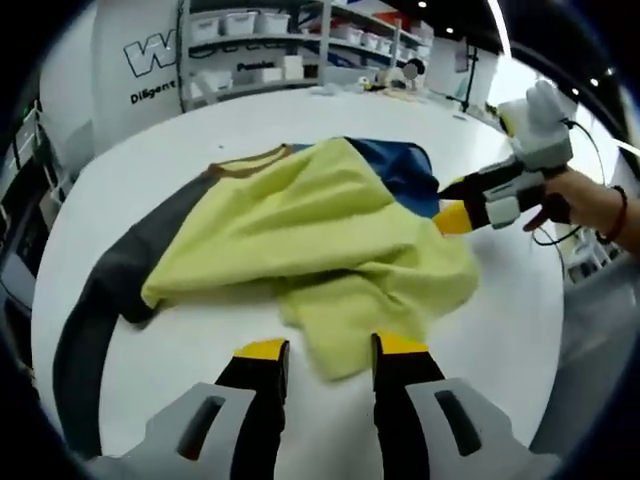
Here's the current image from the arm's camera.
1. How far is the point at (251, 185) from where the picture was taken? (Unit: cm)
21.0 cm
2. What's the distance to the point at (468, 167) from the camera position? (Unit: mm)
351 mm
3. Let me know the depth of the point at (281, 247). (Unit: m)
0.158 m
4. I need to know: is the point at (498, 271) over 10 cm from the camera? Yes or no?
Yes
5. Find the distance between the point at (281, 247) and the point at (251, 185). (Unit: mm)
93 mm
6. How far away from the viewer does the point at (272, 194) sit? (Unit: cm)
21.7 cm
